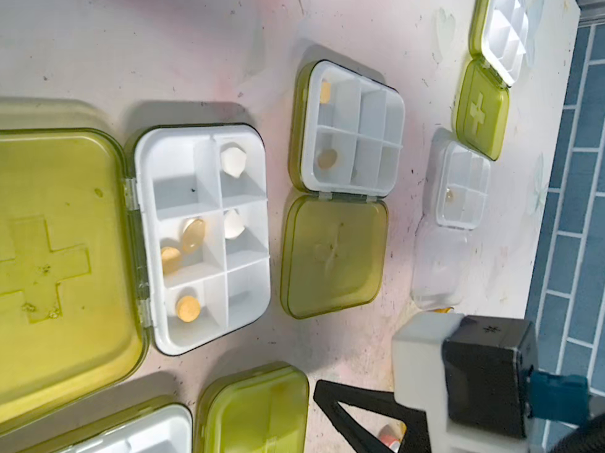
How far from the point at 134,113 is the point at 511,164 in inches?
18.36

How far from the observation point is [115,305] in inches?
6.92

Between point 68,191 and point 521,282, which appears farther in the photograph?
point 521,282

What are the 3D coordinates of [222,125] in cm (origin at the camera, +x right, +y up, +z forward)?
(-3.8, 4.4, 19.5)

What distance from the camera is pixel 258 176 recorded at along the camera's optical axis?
8.01 inches

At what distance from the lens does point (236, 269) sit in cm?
20.2

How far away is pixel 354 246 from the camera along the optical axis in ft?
0.91

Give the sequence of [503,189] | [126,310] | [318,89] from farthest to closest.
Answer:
[503,189] > [318,89] > [126,310]

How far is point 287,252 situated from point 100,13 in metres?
0.14

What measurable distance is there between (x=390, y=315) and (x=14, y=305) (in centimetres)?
27.2

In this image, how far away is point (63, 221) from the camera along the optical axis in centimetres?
15.6

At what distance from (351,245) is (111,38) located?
177 millimetres

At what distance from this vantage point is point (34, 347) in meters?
0.16

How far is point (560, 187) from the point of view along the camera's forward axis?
68.2 centimetres

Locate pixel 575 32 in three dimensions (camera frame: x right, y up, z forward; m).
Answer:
(0.393, 0.262, 0.605)

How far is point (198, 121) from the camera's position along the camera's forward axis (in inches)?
7.58

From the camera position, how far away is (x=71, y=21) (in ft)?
0.49

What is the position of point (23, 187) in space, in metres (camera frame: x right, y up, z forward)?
(-0.098, 0.013, 0.145)

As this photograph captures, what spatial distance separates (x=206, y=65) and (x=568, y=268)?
0.69 m

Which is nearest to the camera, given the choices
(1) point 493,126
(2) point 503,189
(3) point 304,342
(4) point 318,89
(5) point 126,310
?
(5) point 126,310

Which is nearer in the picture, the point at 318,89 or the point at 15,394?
the point at 15,394

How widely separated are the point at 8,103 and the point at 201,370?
143 millimetres

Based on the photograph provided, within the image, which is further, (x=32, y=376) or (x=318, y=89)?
(x=318, y=89)
